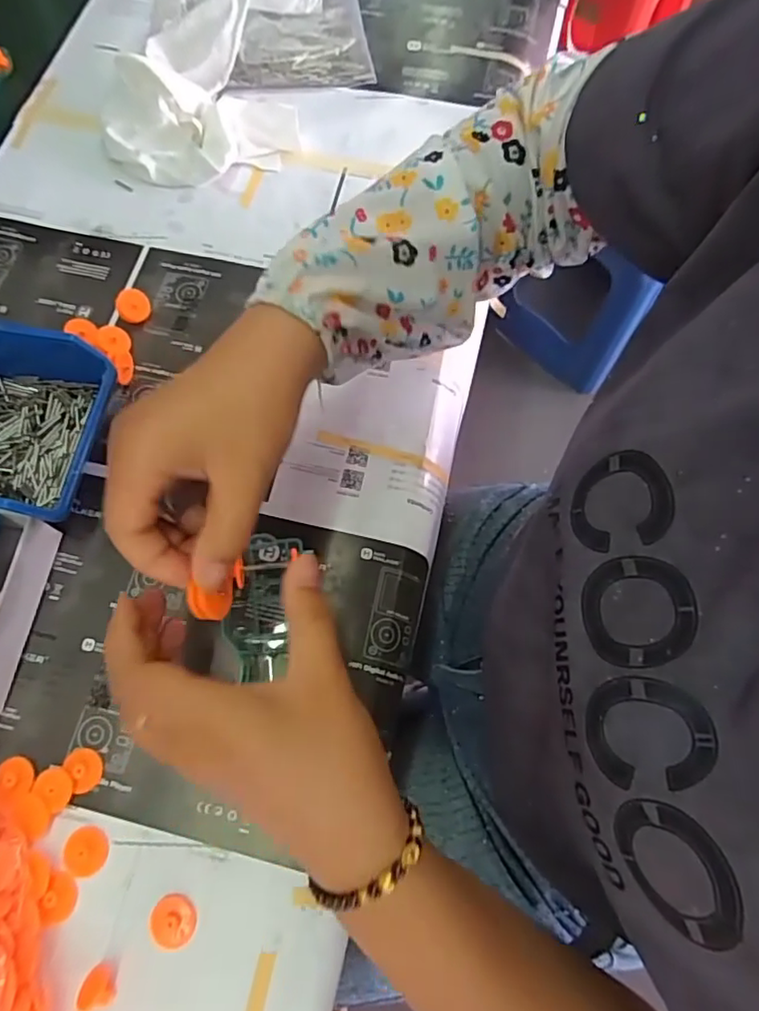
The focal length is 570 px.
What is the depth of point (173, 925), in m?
0.281
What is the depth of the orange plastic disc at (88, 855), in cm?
29.3
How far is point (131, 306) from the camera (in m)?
0.401
